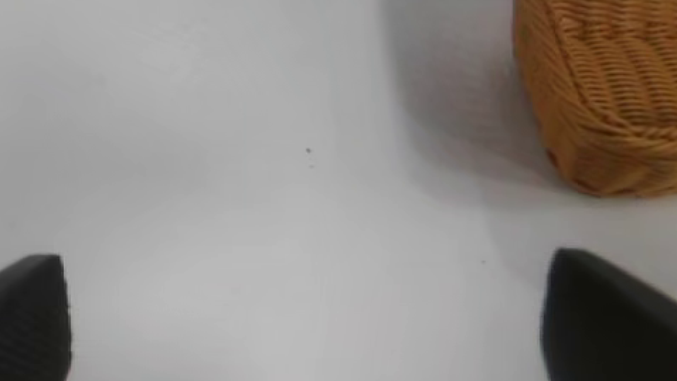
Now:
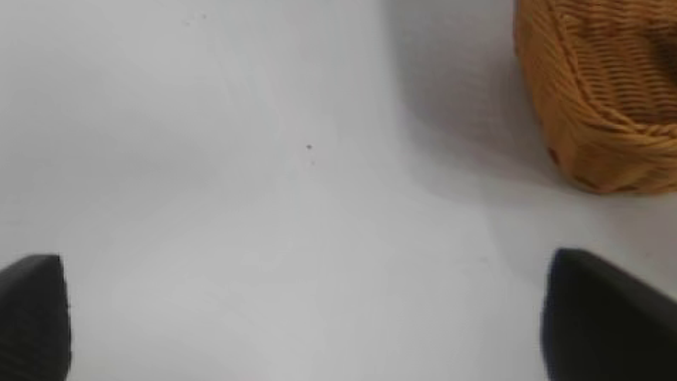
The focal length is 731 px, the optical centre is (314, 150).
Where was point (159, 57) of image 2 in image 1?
[158, 60]
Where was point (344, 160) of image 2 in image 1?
[343, 163]
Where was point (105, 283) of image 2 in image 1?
[104, 286]
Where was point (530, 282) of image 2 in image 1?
[528, 285]
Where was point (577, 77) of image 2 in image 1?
[575, 80]
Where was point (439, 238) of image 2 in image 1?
[438, 241]
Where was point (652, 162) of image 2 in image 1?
[650, 165]
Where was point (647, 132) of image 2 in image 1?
[645, 135]
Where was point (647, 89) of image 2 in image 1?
[646, 92]
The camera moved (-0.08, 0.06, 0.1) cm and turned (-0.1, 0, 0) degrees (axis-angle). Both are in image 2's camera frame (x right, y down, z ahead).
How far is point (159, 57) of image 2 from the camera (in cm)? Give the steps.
Match in image 1: (158, 60)
Lens distortion: small
With the camera's turn undone = (158, 60) rotated by (0.1, 0, 0) degrees = (158, 59)
Parallax in y = 59 − 57 = 2 px, too small to triangulate
Depth by eye ≈ 49.3 cm
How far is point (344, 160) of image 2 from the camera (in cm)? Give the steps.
Match in image 1: (343, 163)
Lens distortion: small
With the camera's turn undone = (343, 163) rotated by (0.1, 0, 0) degrees = (343, 162)
Parallax in y = 162 − 160 = 2 px, too small to triangulate
Depth by eye ≈ 45.0 cm
